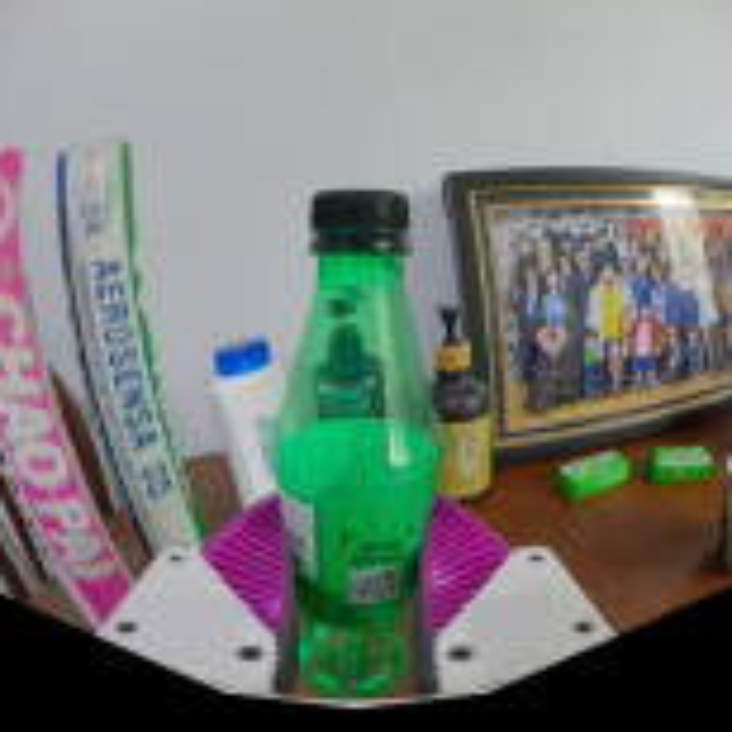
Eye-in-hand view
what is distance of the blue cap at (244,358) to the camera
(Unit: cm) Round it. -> roughly 36 cm
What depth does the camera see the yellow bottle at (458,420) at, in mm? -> roughly 394 mm
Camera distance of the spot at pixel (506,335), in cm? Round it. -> roughly 47 cm
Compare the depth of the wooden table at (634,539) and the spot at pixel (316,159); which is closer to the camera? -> the wooden table at (634,539)
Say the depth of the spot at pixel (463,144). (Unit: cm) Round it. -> roughly 47 cm
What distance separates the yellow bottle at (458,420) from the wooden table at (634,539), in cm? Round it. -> roughly 22 cm
